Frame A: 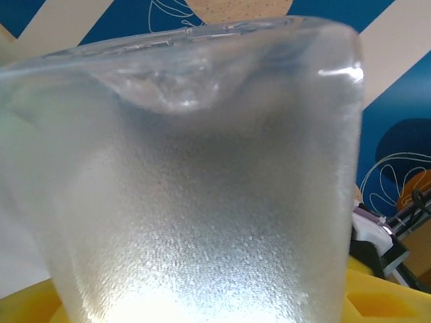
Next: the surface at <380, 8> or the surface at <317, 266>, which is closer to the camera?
Of the two, the surface at <380, 8> and the surface at <317, 266>, the one nearest the camera is the surface at <317, 266>.
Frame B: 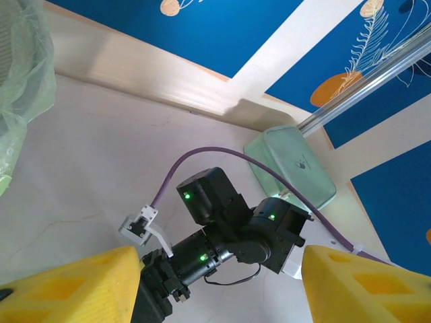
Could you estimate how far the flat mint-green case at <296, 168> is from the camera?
The range from the camera to the flat mint-green case at <296, 168> is 73.0 centimetres.
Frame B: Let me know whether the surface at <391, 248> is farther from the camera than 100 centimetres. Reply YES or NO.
NO
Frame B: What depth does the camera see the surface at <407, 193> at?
Along the camera's viewing axis, the surface at <407, 193> is 70.2 centimetres out.
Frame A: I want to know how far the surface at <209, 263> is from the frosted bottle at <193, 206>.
The segment joining the surface at <209, 263> and the frosted bottle at <193, 206> has a length of 1.2 centimetres.
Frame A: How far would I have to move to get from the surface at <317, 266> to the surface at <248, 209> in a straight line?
Measured in 3D, the distance from the surface at <317, 266> to the surface at <248, 209> is 1.8 centimetres.
